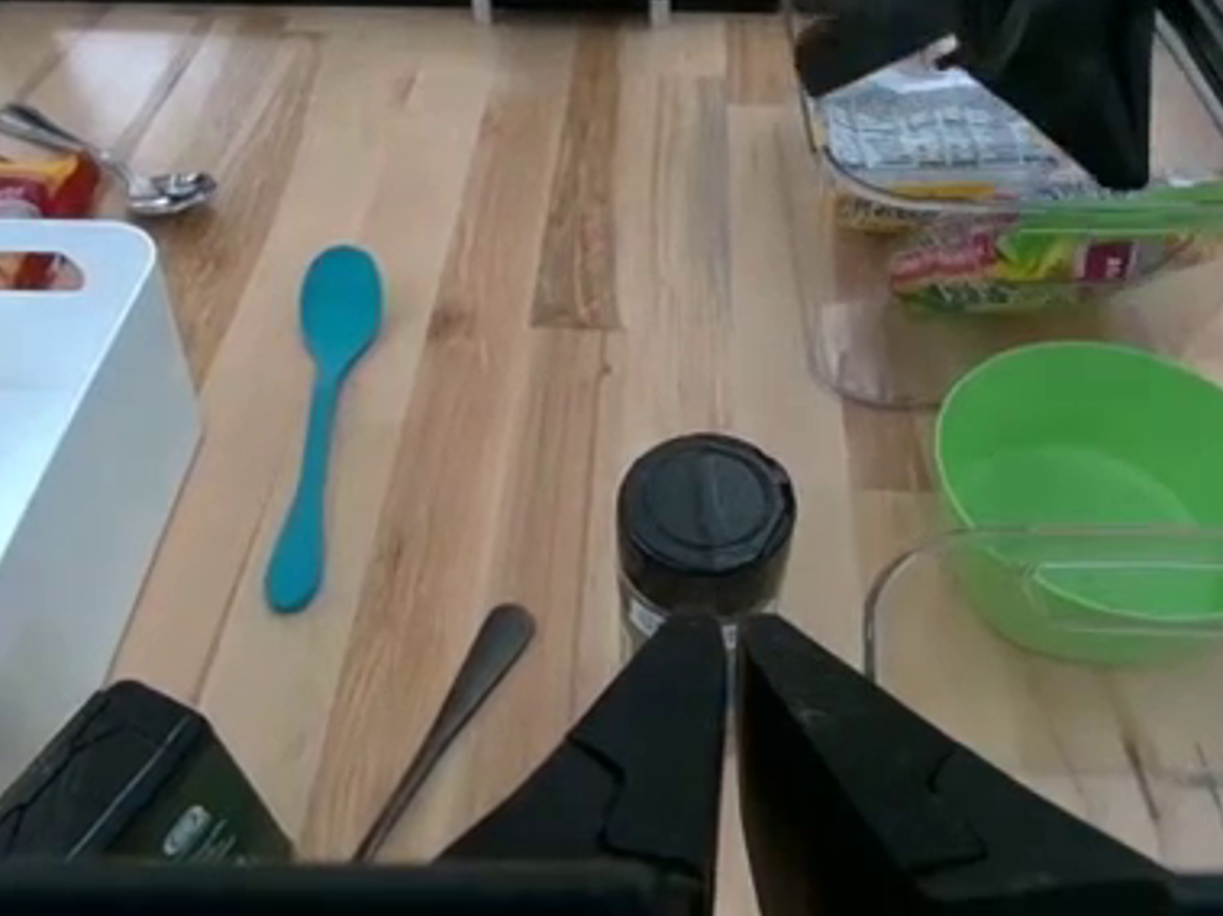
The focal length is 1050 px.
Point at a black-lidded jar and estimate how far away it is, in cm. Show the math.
Pixel: (708, 501)
Edges: (617, 543), (788, 537)
Apparent size = sqrt((788 - 617)**2 + (543 - 537)**2) = 171 px
Physical size ~ 4.1 cm
Depth = focal length * physical size / apparent size = 1050 * 4.1 / 171 = 25.2 cm
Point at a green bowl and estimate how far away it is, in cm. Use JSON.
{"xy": [1095, 440], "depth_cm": 39.6}
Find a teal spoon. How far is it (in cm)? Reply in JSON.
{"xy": [343, 282], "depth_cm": 45.5}
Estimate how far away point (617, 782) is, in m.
0.067
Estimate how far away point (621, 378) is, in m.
0.436
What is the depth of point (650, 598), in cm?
25.9
